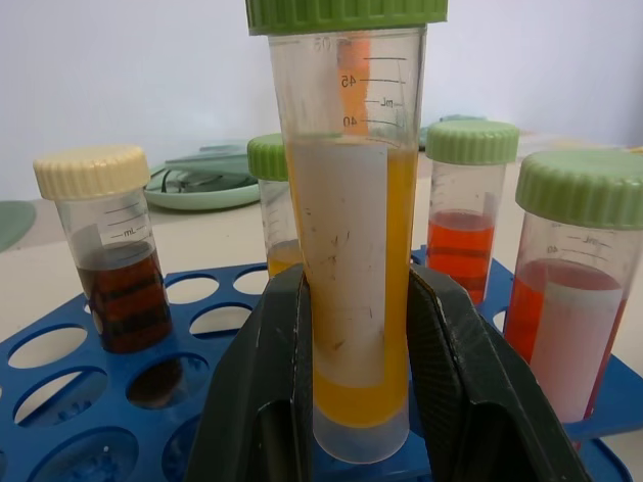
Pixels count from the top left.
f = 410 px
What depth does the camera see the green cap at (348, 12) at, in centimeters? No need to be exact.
Approximately 6 cm.
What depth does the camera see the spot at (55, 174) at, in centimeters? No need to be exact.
Approximately 13 cm.
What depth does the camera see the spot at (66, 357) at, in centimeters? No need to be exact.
Approximately 15 cm.
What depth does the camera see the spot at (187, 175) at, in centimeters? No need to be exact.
Approximately 46 cm.
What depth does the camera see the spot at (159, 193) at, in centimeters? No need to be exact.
Approximately 44 cm.
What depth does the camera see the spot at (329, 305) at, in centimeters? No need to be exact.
Approximately 9 cm.
